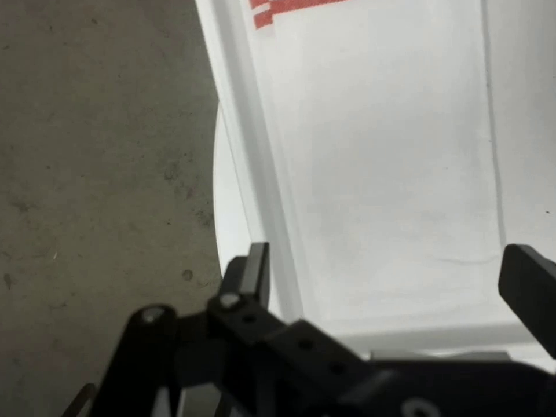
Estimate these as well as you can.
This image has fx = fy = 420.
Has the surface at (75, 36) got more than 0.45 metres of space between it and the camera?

Yes

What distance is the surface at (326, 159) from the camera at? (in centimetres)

33.8

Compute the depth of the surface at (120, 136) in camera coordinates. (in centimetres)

112.3

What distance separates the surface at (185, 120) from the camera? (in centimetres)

107.4

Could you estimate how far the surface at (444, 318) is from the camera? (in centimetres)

35.2

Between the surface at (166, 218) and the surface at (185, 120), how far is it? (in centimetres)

27.4

